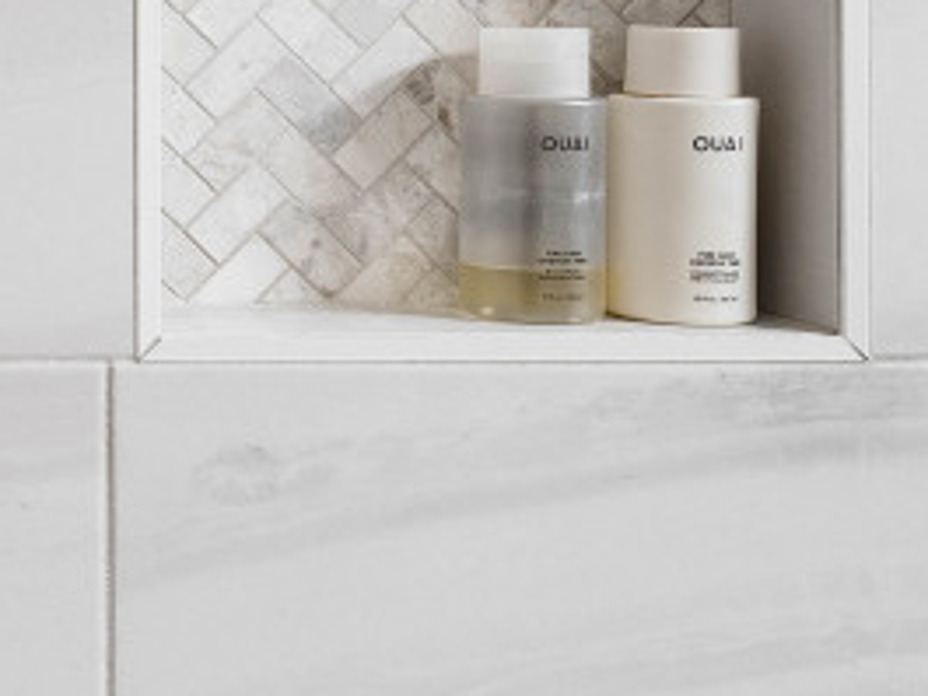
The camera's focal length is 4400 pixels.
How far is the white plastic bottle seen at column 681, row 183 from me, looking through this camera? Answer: ~216 centimetres
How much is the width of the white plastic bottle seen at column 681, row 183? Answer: ~7 centimetres
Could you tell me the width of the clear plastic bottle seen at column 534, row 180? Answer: ~7 centimetres
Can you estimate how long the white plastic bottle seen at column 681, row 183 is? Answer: ~14 centimetres
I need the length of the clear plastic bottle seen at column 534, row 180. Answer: ~14 centimetres
